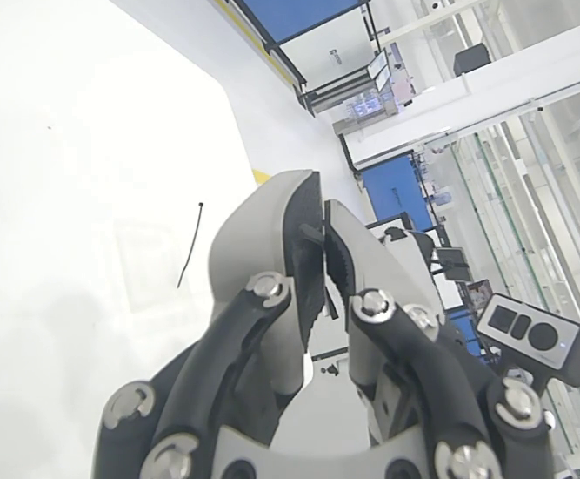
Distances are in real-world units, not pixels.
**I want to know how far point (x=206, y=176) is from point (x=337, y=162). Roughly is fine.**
Roughly 3.32 meters.

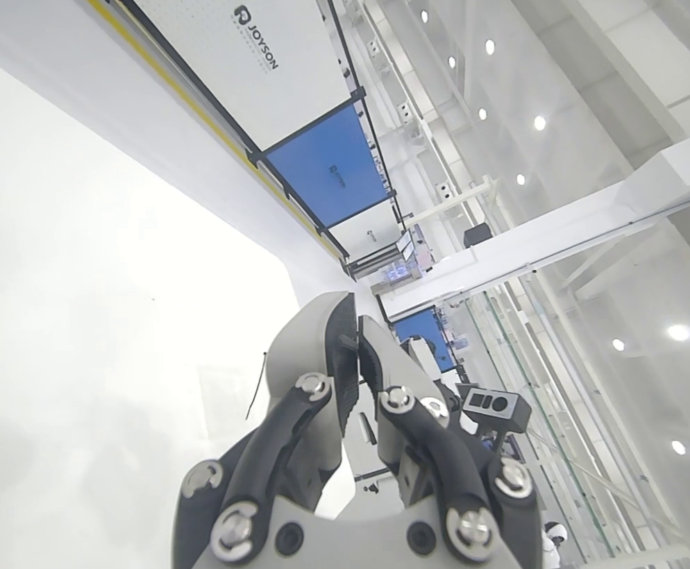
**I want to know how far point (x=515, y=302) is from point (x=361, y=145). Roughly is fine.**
Roughly 3.83 meters.

